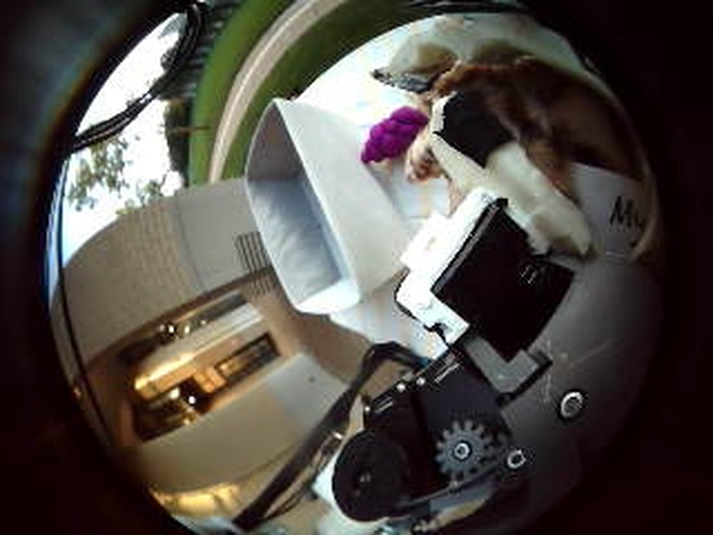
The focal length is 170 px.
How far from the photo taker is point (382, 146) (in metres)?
0.21

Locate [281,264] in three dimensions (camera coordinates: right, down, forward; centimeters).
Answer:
(-16.4, 0.2, 36.1)

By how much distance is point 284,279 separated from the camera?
0.36m

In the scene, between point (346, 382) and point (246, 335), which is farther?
point (246, 335)

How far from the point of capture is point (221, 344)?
4.01m

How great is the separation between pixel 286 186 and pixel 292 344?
489.9cm

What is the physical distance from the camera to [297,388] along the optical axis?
298.0cm

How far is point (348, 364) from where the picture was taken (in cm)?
244.8

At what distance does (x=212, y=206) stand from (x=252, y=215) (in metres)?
0.34

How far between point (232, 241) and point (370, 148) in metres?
1.35

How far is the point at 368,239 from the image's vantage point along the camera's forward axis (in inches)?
8.39

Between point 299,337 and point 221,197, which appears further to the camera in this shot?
point 299,337

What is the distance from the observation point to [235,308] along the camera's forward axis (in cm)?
510.6

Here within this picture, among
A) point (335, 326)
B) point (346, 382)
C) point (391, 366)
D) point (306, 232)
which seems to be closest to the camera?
point (306, 232)

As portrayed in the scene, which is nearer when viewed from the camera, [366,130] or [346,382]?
[366,130]

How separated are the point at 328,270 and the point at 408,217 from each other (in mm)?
237

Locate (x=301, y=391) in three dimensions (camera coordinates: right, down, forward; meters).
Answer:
(-1.117, 2.669, 2.910)

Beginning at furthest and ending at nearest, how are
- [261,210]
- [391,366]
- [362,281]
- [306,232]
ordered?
[391,366]
[306,232]
[261,210]
[362,281]

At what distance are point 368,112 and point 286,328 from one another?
4.76 metres

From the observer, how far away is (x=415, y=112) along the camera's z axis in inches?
6.62

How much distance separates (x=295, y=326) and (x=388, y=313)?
3.68 m

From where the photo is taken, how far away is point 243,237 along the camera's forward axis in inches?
46.72

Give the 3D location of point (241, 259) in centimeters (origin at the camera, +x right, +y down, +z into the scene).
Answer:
(-90.1, -2.8, 118.9)
